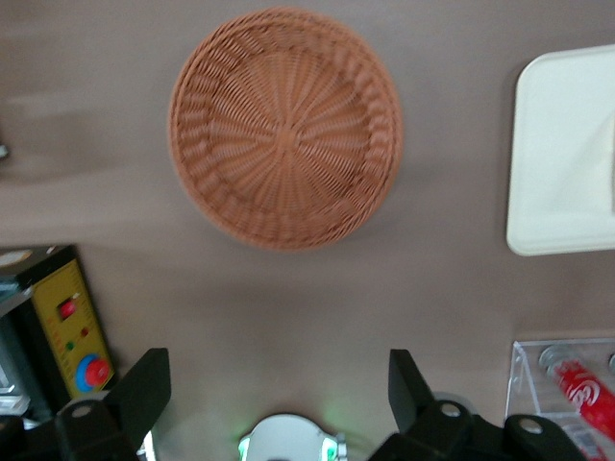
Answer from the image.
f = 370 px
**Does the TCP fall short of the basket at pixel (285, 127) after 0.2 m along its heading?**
Yes

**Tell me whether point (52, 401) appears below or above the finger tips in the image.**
Below

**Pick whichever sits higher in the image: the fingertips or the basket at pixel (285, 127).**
The basket at pixel (285, 127)

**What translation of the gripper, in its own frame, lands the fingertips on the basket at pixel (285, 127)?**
Left 0.018 m; up 0.139 m; forward 0.361 m

